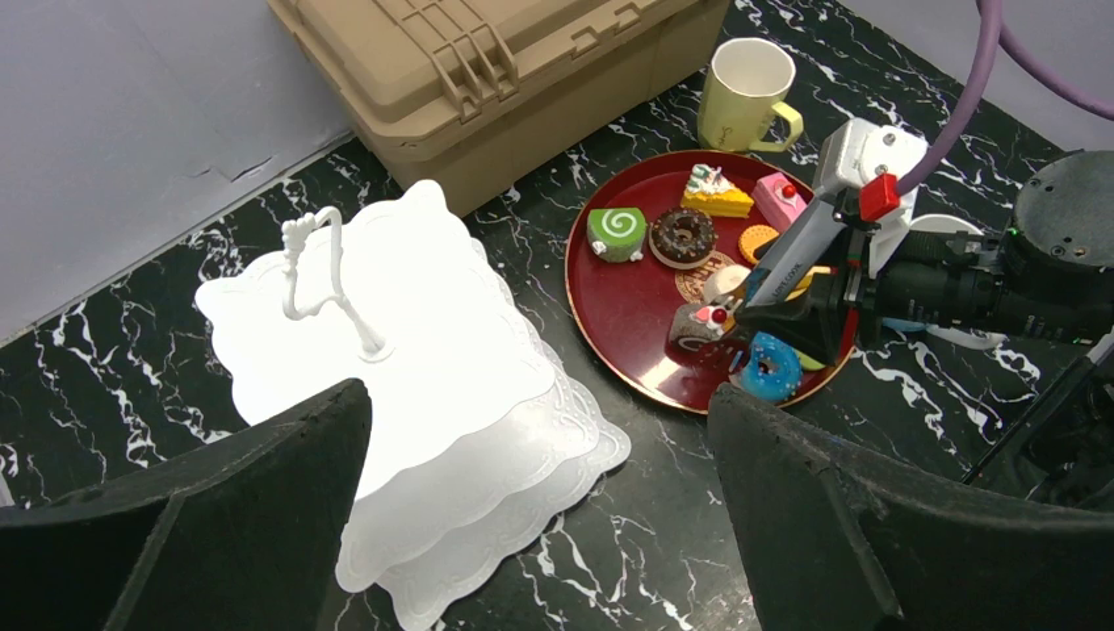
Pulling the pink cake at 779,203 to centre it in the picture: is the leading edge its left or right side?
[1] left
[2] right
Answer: [1] left
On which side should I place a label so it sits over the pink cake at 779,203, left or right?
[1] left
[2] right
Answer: [2] right
